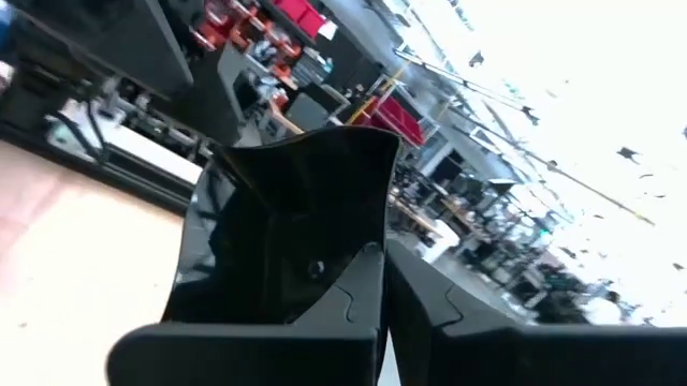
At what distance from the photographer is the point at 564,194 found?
4751 millimetres

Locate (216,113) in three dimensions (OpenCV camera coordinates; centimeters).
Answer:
(-6.4, -4.1, 17.1)

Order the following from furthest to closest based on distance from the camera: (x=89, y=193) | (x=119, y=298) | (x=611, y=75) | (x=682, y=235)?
(x=682, y=235) → (x=611, y=75) → (x=89, y=193) → (x=119, y=298)

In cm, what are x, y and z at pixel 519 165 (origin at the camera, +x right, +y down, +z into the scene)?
(248.3, -42.0, 490.7)

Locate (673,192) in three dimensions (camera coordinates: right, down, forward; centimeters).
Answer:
(336.8, -2.7, 350.6)

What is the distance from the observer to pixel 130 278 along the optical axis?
14.09 inches

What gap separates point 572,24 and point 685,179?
1869 mm

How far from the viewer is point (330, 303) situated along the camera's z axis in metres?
0.065

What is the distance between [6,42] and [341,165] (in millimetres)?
436

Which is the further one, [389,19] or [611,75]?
[389,19]

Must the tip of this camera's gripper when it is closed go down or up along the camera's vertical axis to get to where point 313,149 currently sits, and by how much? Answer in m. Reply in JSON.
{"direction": "up", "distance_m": 0.036}

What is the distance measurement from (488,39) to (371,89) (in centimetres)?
157.9

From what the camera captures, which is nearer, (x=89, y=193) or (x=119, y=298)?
(x=119, y=298)

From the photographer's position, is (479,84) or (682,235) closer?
(682,235)

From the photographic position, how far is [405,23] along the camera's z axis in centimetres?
455.9

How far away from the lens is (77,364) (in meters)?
0.265

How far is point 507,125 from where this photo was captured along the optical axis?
490.6cm

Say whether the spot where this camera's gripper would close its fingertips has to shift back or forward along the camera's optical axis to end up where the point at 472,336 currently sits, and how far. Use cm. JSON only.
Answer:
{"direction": "back", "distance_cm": 6.2}

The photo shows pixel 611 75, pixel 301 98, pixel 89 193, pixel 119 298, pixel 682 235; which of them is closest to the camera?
pixel 119 298

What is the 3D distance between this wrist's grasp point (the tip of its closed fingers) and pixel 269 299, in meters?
0.062

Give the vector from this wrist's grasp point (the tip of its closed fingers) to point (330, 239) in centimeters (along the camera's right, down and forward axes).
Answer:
(-1.6, -0.1, 3.0)

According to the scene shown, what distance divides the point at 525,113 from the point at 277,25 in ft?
12.704

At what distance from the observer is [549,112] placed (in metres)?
4.334

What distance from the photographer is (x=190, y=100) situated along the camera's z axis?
175 mm

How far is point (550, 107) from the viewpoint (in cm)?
428.1

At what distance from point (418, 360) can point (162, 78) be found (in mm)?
136

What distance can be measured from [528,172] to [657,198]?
1.445 m
